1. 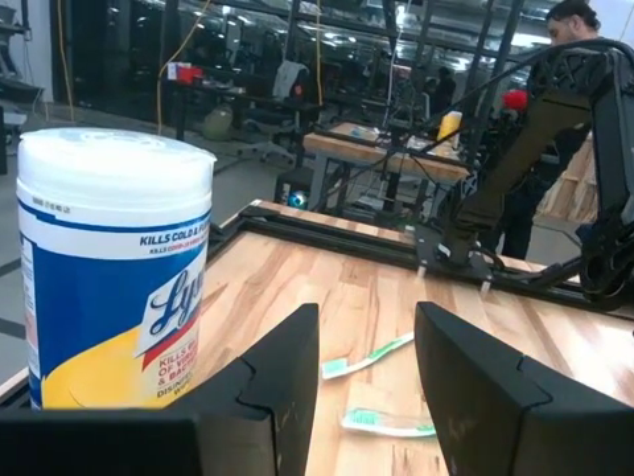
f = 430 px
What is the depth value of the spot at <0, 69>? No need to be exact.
Roughly 410 cm.
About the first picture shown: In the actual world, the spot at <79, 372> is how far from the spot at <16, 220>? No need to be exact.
Roughly 290 cm.
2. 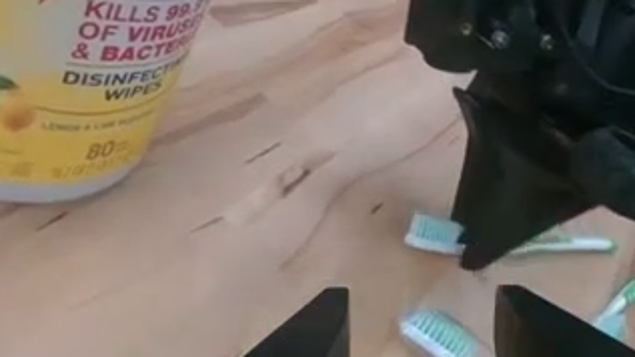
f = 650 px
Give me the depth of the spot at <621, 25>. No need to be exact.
Roughly 24 cm.
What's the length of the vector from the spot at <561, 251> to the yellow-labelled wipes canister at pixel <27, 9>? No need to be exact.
Roughly 31 cm.
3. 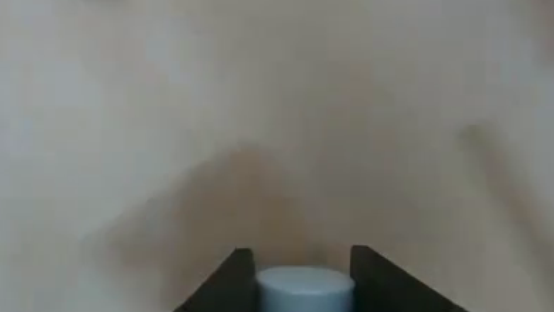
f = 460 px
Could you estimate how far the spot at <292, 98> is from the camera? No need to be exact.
Roughly 11 cm.
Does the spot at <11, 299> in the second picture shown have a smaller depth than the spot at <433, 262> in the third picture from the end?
Yes.
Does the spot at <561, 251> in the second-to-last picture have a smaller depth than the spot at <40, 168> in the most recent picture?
No.
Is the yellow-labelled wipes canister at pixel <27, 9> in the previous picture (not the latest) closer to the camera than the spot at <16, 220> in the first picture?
Yes.
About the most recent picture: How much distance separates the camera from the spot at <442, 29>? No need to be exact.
Roughly 11 cm.
